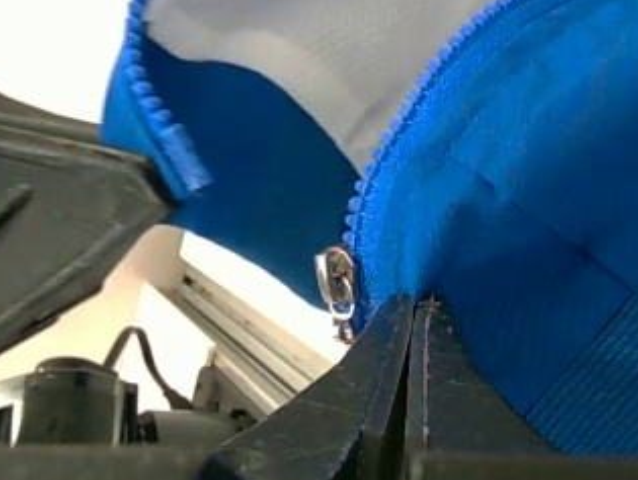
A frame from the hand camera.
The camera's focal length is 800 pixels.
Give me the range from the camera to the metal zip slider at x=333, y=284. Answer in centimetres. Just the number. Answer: 16.2
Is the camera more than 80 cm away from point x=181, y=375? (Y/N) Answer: N
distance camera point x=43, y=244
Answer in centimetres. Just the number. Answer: 20.2
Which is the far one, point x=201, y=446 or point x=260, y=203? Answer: point x=201, y=446
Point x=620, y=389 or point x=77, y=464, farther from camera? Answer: point x=620, y=389
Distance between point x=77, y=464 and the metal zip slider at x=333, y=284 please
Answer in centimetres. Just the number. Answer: 12.7
